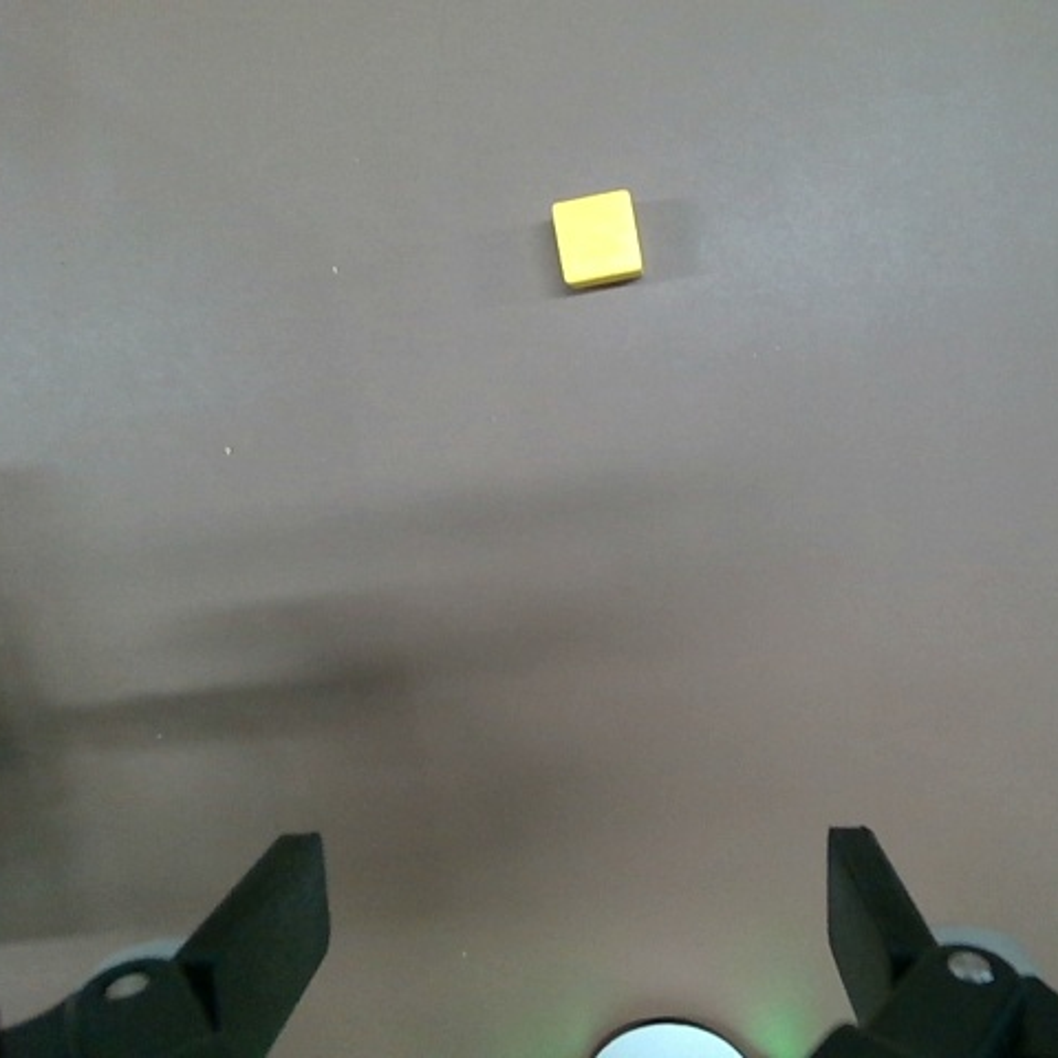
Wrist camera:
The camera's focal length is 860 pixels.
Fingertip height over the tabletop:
45.8 cm
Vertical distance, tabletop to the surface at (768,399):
0.0 cm
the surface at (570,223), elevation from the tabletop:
4.1 cm
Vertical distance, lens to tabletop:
60.5 cm
